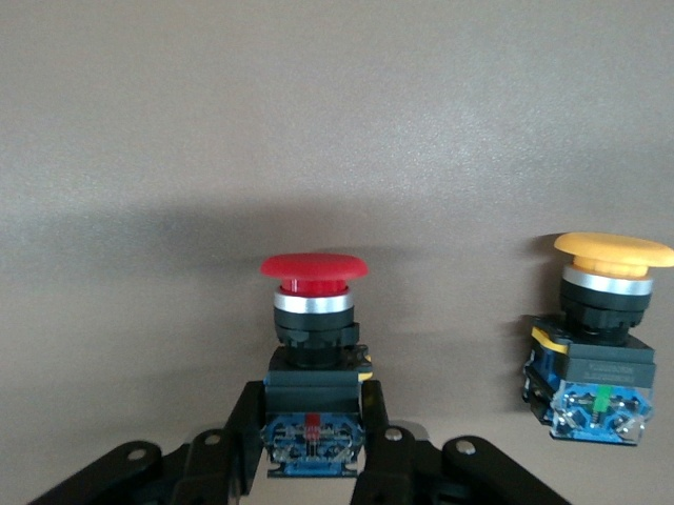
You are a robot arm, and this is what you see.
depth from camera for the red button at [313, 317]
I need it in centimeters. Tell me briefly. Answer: The range from the camera to the red button at [313, 317] is 13.7cm.
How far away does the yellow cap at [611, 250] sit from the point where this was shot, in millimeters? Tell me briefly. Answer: The estimated depth of the yellow cap at [611, 250] from the camera is 141mm.
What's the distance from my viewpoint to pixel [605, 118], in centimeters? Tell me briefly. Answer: The camera sees pixel [605, 118] at a depth of 16.0cm.
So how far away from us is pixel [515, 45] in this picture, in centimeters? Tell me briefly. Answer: Pixel [515, 45] appears at a camera distance of 15.6cm.
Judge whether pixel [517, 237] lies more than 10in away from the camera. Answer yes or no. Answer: No
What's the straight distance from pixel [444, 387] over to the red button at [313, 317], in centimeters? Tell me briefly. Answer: A straight line from pixel [444, 387] to the red button at [313, 317] would be 7.8cm long.
